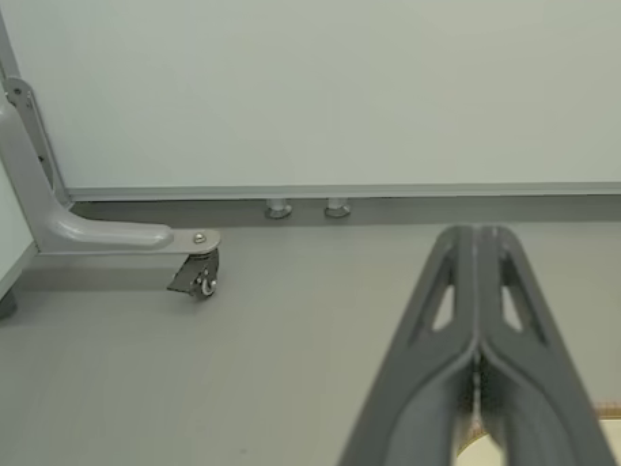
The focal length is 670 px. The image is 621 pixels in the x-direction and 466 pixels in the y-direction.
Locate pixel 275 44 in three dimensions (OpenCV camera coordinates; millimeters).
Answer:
(-40, -230, 829)

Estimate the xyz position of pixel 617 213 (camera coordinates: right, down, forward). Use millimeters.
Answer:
(458, -28, 934)

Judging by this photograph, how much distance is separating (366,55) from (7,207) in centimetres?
44.3

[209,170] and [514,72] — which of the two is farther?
[209,170]

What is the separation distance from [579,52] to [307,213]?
0.46 m

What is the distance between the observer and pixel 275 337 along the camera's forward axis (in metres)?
0.81

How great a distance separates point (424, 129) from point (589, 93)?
0.22m

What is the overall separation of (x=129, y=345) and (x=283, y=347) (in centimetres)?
17.8

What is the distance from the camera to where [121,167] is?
956mm

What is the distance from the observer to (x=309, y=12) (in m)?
0.80

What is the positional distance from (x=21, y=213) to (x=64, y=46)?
206 millimetres

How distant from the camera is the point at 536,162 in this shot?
87.6 centimetres

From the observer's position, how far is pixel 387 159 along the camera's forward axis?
901 millimetres

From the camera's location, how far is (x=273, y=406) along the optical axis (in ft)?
2.39

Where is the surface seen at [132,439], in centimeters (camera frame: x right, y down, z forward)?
(-17.2, 20.5, 71.8)

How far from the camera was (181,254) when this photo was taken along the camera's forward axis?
0.86m

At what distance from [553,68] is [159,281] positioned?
564 millimetres

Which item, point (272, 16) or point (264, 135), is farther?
point (264, 135)

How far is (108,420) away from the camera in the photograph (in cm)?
74.4

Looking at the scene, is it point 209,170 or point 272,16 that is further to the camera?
point 209,170

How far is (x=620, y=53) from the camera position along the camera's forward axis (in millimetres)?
774
